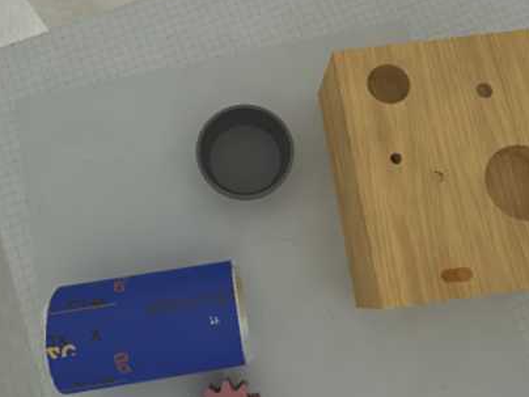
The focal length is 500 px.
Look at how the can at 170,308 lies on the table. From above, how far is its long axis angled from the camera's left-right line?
9 deg

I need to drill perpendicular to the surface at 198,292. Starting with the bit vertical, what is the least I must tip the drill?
27 deg

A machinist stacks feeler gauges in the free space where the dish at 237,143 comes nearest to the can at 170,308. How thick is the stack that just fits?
4 centimeters

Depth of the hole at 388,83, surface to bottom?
2 centimeters

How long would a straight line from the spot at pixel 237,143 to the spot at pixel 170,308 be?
14 centimeters

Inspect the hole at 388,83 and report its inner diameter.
3 centimeters

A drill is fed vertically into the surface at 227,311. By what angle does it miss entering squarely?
3 deg

